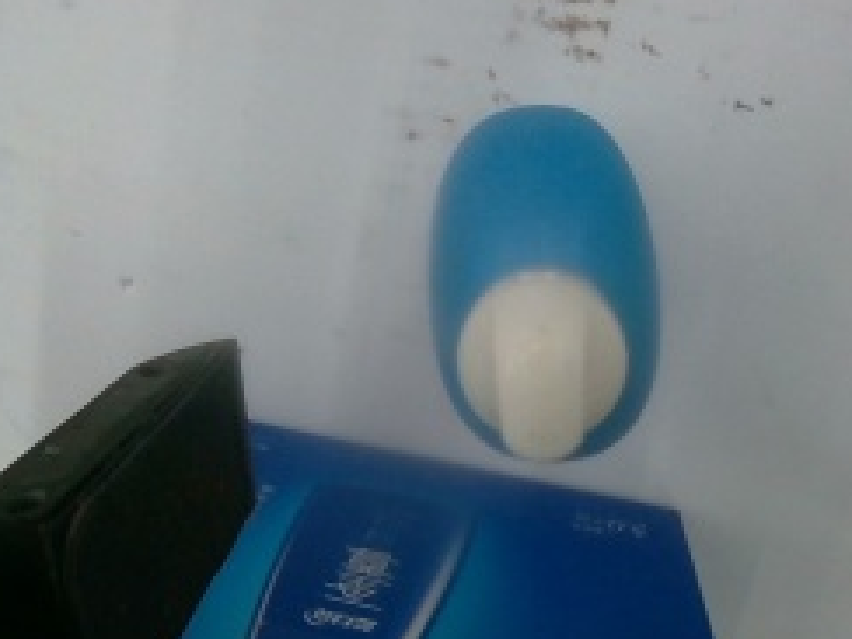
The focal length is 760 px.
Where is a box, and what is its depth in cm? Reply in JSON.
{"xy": [445, 602], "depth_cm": 25.4}
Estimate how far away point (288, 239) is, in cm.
33.9
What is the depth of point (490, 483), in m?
0.345
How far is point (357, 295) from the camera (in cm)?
34.3
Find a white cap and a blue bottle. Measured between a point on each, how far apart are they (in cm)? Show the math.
White cap: pixel (542, 350), depth ≈ 14.0 cm
Blue bottle: pixel (542, 242), depth ≈ 15.6 cm
Offset in the image plane ≈ 2.2 cm
Depth offset = 15.6 − 14.0 = 1.6 cm
Straight-line distance = √(offset in the image plane² + depth offset²) = √(2.2² + 1.6²) = 2.7 cm
